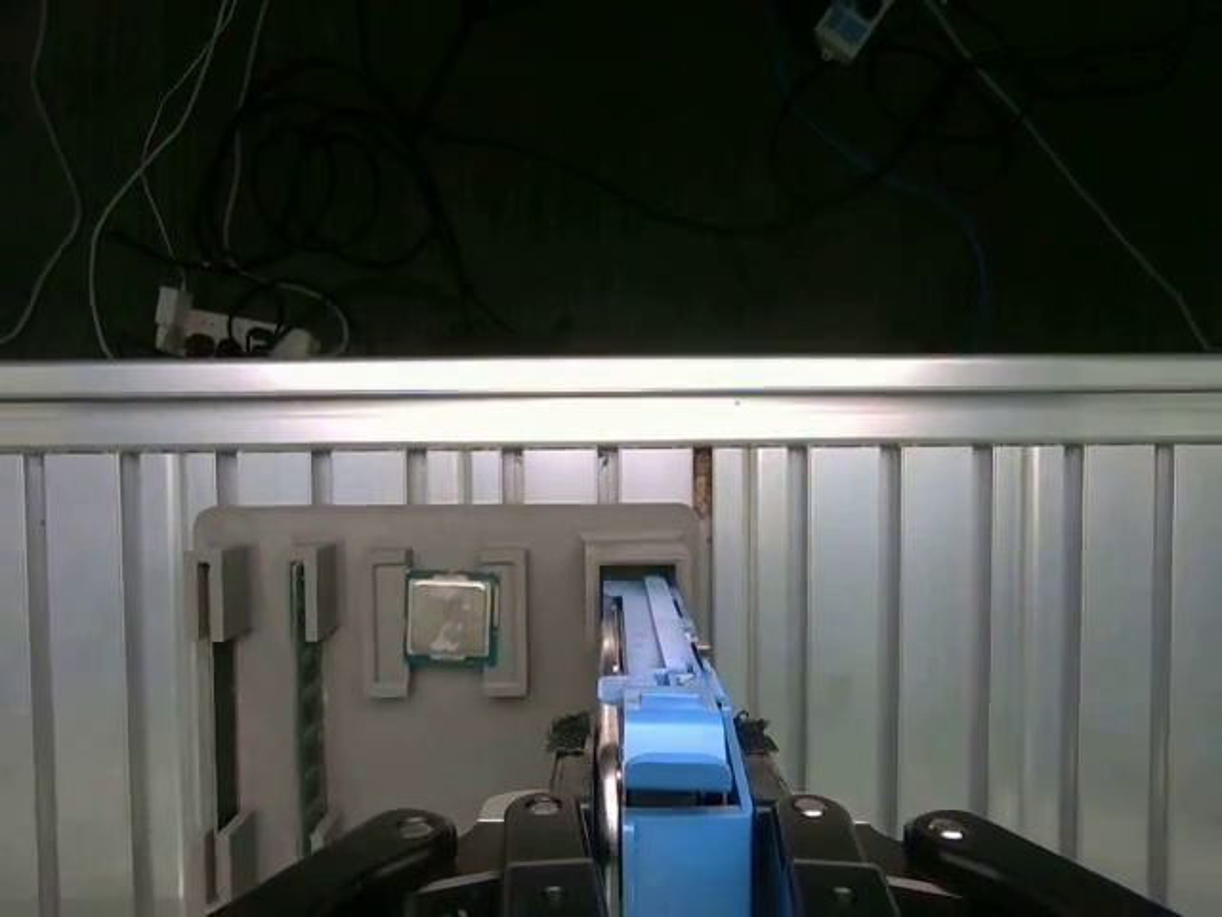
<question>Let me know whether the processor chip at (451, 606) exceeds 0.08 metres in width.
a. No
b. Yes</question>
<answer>a</answer>
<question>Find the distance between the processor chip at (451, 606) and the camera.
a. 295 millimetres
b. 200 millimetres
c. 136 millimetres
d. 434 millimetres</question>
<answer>a</answer>
